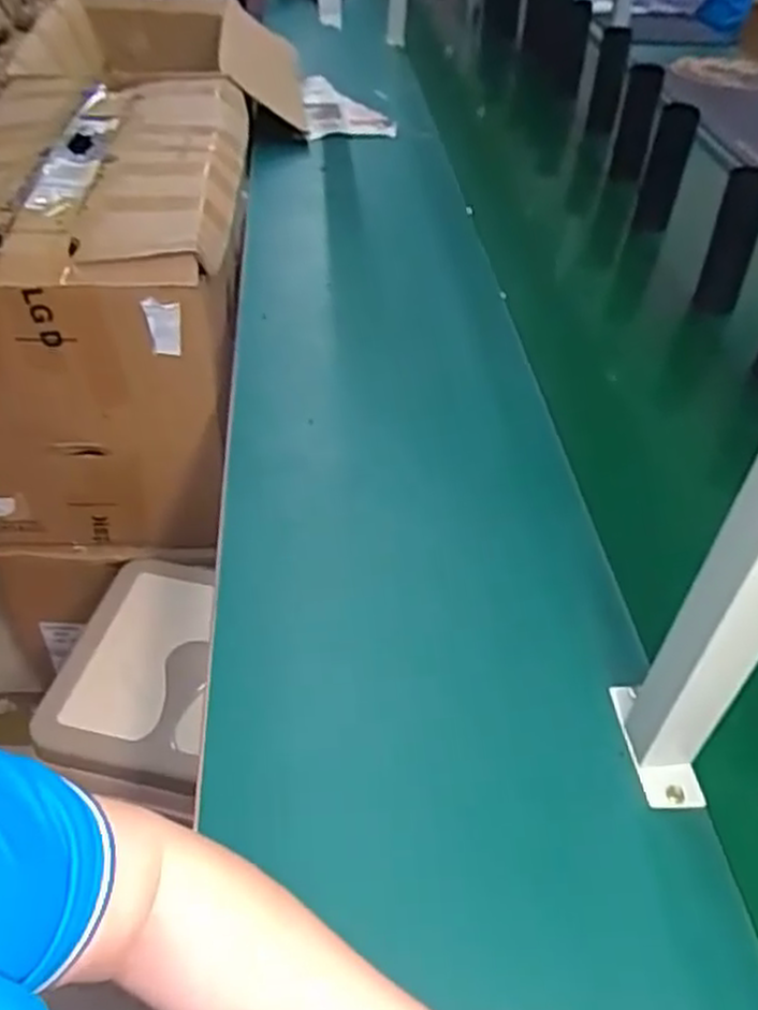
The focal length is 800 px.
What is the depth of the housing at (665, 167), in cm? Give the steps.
Opposite edges: (684, 103), (646, 233)
Actual size ≈ 20.8 cm
Size in the image = sqrt((684 - 646)^2 + (233 - 103)^2) = 135 px
Depth = focal length * actual size / size in the image = 800 * 20.8 / 135 = 123.3 cm
